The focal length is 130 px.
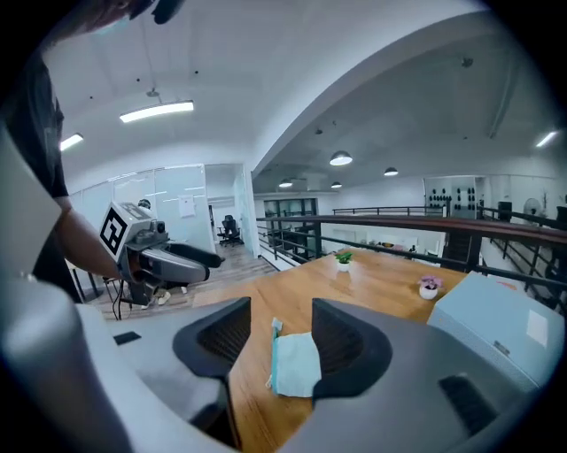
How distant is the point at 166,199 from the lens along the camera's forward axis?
2.150 meters

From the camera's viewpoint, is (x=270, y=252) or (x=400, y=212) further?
(x=400, y=212)

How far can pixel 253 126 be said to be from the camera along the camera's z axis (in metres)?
2.471

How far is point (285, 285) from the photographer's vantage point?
53.6cm

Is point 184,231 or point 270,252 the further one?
point 270,252

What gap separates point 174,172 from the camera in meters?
2.164

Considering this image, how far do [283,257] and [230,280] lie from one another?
1.081 metres

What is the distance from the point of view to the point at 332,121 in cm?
267.4

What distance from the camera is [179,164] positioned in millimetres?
2193

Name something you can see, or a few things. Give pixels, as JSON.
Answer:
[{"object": "pouch", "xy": [294, 364]}]

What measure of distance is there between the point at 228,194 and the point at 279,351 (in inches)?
202.98

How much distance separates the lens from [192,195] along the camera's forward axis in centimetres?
239.3

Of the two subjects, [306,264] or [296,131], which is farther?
[296,131]

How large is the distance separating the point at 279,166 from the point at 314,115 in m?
4.266

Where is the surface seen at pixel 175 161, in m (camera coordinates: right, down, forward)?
(-2.235, -1.459, 2.151)

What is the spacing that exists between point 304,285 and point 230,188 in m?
4.954

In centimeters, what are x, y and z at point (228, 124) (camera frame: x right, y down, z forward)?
(-125.4, -243.9, 243.3)

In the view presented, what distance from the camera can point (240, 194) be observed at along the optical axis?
338.5 centimetres
